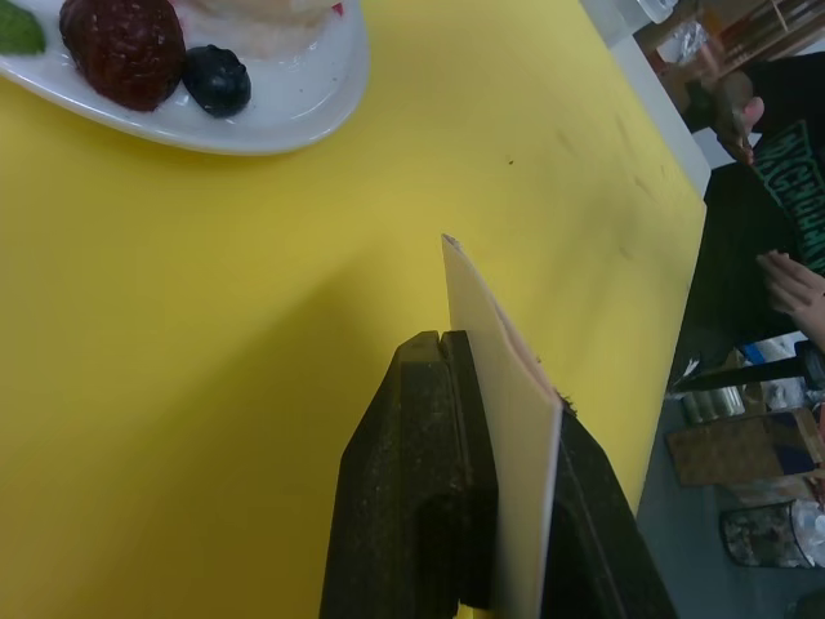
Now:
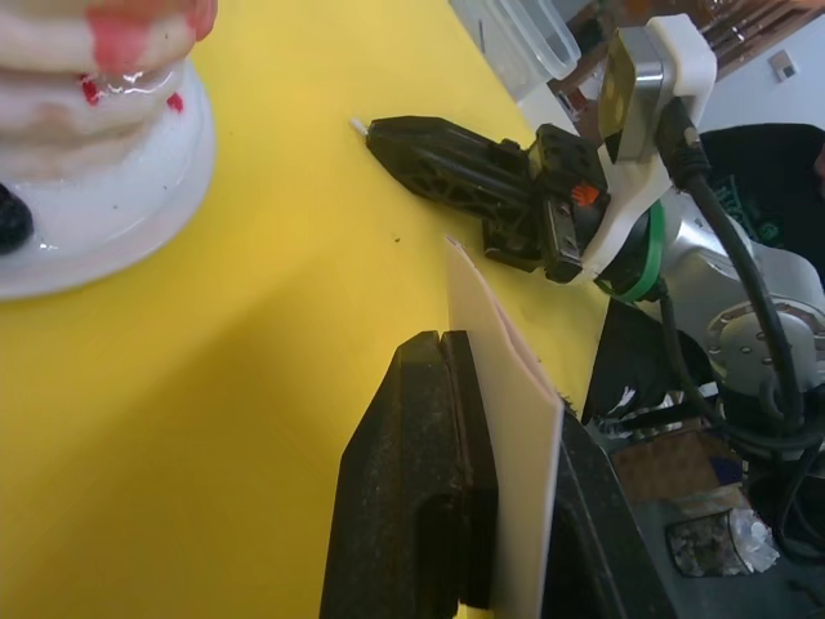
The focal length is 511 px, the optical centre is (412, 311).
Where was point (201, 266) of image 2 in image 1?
[354, 159]
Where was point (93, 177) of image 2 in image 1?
[286, 60]
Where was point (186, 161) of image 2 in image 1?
[352, 57]
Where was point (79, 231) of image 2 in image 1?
[278, 104]
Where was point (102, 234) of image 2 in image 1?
[295, 108]
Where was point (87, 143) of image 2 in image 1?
[286, 26]
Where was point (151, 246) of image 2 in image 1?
[333, 123]
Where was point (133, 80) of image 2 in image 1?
out of view
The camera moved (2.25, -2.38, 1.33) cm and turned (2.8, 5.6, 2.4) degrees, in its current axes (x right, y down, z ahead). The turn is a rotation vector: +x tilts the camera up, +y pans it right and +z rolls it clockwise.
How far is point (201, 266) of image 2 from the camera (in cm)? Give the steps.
Same point in image 1: (354, 159)
Lens distortion: small
Corrected for the turn = (354, 159) rotated by (-2.8, -5.6, -2.4) degrees = (298, 187)
Shift in x = 298 - 201 = 97 px
Pixels from centre = 298 - 412 = -114 px
Depth = (focal length * move right - pixels from centre * move ahead) / shift = (511 * 2.25 - (-114) * 1.33) / 97 = (1149.75 - (-151.62)) / 97 = 1301.37 / 97 = 13.4 cm
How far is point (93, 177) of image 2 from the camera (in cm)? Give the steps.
Same point in image 1: (286, 60)
Lens distortion: small
Corrected for the turn = (286, 60) rotated by (-2.8, -5.6, -2.4) degrees = (225, 90)
Shift in x = 225 - 93 = 132 px
Pixels from centre = 225 - 412 = -187 px
Depth = (focal length * move right - pixels from centre * move ahead) / shift = (511 * 2.25 - (-187) * 1.33) / 132 = (1149.75 - (-248.71)) / 132 = 1398.46 / 132 = 10.6 cm
